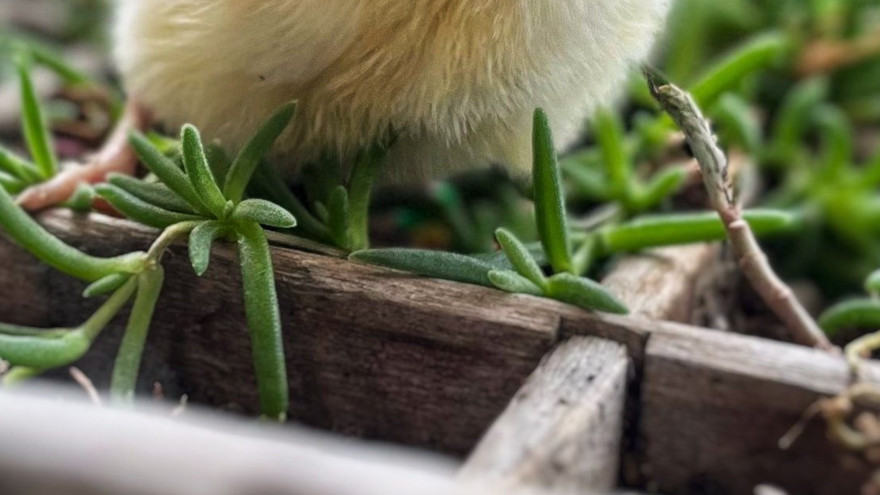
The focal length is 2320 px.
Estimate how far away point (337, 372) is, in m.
0.260
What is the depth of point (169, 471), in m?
0.200
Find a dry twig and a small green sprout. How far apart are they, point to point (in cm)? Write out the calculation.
Dry twig: at (735, 217), depth ≈ 25.7 cm
Small green sprout: at (128, 274), depth ≈ 25.7 cm
Offset in the image plane ≈ 6.8 cm
Depth offset = 25.7 - 25.7 = 0.0 cm
Straight-line distance = √(offset in the image plane² + depth offset²) = √(6.8² + 0.0²) = 6.8 cm
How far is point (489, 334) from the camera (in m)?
0.253
